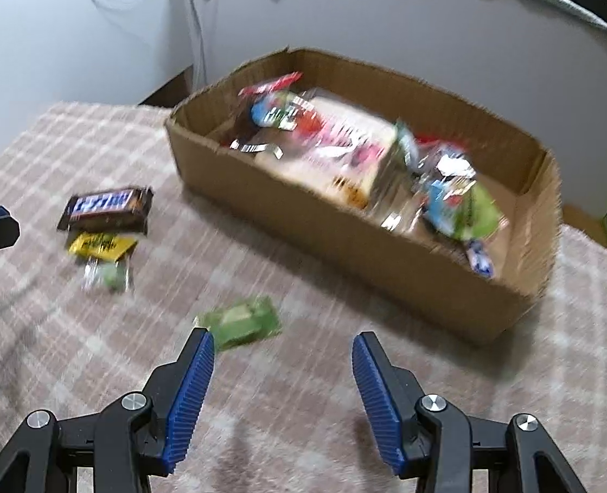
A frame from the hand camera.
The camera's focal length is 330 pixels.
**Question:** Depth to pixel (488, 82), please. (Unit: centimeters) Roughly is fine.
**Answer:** 52 centimeters.

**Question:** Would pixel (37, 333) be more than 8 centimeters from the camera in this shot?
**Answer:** Yes.

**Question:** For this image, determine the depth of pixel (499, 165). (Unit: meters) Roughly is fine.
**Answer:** 0.25 meters.

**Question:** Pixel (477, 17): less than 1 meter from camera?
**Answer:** Yes.

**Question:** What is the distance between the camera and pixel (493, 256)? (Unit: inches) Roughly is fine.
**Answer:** 8 inches.

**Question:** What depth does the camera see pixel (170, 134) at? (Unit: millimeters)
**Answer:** 203 millimeters.

